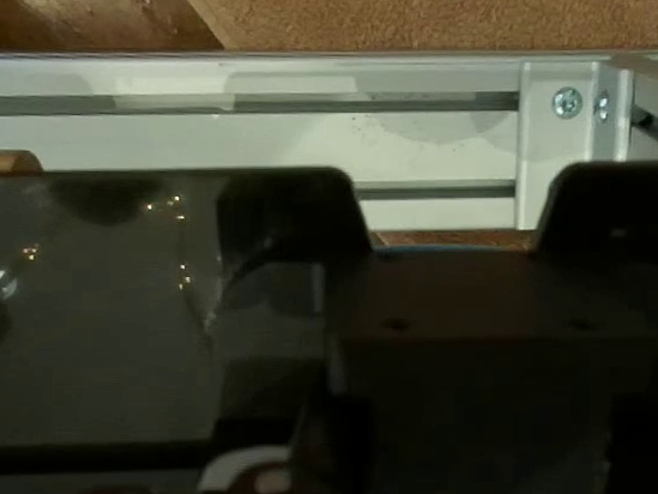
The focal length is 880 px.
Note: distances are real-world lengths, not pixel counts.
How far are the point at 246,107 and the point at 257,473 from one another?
30.6cm

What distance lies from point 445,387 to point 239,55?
288 mm

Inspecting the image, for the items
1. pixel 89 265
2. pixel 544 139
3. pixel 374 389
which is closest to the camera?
pixel 374 389

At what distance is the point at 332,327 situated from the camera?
143 mm

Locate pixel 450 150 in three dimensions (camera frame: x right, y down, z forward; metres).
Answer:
(0.056, -0.045, 0.407)

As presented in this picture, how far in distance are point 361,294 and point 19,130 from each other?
0.968 feet

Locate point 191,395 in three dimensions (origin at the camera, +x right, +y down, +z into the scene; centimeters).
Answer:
(-2.9, 3.2, 19.0)

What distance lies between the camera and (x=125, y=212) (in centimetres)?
17.8

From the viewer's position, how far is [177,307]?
0.184 metres

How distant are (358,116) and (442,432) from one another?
10.93 inches

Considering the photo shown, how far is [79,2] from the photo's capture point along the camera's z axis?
16.86 inches

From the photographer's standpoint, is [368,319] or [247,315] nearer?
[368,319]

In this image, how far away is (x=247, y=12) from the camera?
426 millimetres

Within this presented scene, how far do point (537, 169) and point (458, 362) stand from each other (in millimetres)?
281

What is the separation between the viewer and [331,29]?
427mm

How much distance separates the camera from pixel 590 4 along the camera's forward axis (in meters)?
0.420

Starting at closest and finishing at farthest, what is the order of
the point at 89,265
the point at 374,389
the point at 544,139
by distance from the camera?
the point at 374,389, the point at 89,265, the point at 544,139

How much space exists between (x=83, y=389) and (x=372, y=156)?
0.793 ft

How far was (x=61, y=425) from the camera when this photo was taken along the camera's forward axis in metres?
0.192

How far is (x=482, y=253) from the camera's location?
182 mm

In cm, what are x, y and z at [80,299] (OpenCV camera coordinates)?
(-5.0, 1.1, 18.3)

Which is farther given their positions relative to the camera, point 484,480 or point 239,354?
point 239,354

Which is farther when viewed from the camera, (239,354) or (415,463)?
(239,354)
